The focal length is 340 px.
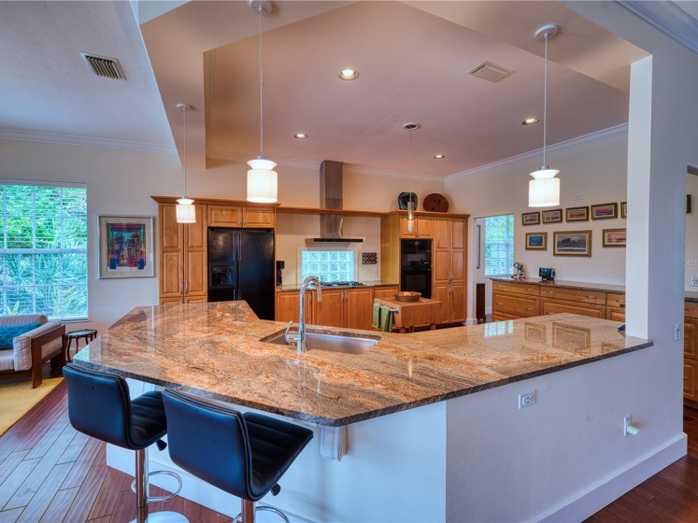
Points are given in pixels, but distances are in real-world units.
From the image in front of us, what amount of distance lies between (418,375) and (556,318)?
73.0 inches

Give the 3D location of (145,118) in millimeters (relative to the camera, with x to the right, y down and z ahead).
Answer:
(-2196, -1545, 3588)

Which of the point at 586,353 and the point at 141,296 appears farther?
the point at 141,296

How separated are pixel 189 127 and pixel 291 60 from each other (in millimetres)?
1315

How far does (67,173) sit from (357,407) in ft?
16.5

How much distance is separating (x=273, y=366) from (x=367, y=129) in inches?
127

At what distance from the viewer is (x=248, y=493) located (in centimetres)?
111

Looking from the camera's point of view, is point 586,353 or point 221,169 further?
point 221,169

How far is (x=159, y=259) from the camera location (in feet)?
14.3

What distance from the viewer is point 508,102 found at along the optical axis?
3.32 meters

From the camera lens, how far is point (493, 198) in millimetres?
5807

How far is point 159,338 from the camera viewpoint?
6.56ft

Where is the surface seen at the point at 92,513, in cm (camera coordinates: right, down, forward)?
(-143, 140, 184)

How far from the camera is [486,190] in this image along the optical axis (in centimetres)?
596

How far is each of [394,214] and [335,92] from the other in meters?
3.09

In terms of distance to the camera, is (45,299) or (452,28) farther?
(45,299)

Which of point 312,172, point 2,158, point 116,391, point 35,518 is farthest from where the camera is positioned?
point 312,172

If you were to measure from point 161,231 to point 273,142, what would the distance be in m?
1.86

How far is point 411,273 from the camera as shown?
592 centimetres

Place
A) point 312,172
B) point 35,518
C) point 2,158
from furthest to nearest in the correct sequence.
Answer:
point 312,172, point 2,158, point 35,518

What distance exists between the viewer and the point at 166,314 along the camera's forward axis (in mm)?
2761

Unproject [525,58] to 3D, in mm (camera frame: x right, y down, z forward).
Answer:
(1301, -1502, 2544)

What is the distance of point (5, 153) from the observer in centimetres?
396
